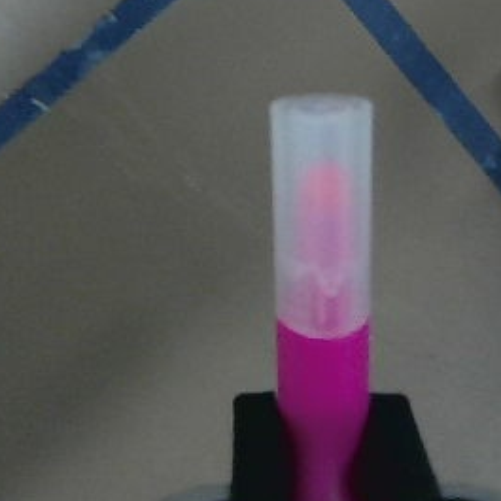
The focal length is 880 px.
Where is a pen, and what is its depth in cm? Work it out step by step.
Location: (320, 131)
Opposite edges: (278, 339), (367, 339)
Size in the image = 367 - 278 = 89 px
Real size ~ 1.5 cm
Depth = focal length * real size / size in the image = 880 * 1.5 / 89 = 14.8 cm
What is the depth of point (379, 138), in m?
0.263
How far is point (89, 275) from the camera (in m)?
0.272
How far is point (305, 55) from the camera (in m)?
0.257
